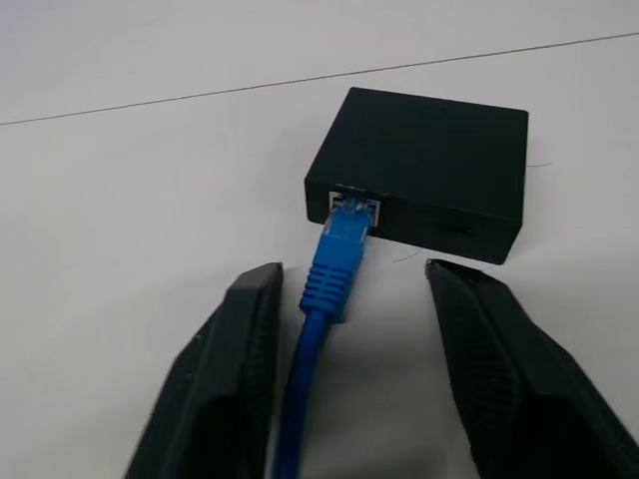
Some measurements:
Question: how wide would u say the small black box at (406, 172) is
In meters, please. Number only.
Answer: 0.053

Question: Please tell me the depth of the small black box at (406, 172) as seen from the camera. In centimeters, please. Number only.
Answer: 10.2

